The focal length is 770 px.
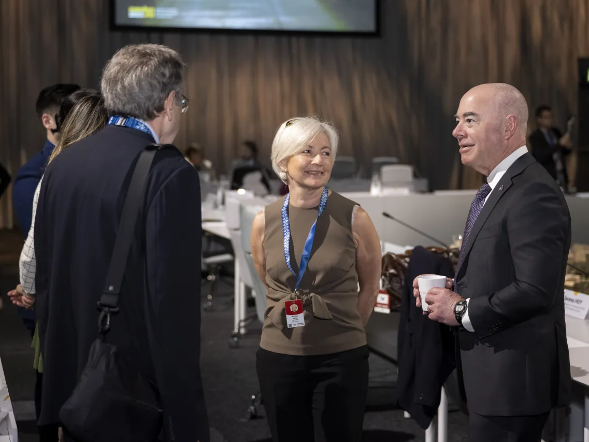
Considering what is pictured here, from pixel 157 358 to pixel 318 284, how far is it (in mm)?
900

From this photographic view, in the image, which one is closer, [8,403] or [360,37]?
[8,403]

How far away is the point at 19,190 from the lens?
109 inches

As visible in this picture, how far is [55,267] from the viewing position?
154 centimetres

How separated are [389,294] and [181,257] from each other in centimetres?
204

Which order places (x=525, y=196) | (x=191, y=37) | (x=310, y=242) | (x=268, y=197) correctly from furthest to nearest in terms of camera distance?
(x=191, y=37)
(x=268, y=197)
(x=310, y=242)
(x=525, y=196)

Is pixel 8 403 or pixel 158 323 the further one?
pixel 8 403

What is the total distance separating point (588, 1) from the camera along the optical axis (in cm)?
1340

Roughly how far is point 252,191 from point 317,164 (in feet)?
15.2

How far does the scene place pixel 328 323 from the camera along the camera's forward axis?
2.26 metres

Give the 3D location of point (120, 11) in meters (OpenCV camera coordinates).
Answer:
(-2.59, -3.11, 11.44)

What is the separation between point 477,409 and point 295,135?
0.96 m

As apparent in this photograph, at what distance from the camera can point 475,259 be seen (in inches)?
74.8

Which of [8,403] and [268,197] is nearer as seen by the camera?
[8,403]

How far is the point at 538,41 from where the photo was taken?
1334 centimetres

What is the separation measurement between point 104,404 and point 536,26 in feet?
43.5

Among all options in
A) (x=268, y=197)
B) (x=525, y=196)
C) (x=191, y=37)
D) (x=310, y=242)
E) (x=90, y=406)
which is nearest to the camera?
(x=90, y=406)

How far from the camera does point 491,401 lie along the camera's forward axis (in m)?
1.88

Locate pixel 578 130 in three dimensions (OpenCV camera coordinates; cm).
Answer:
(379, -121, 1034)

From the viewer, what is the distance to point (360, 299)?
2452 millimetres

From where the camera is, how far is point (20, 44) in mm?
11411

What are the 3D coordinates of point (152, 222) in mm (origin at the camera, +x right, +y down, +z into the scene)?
(-263, 3, 1428)

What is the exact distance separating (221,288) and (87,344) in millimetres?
5749
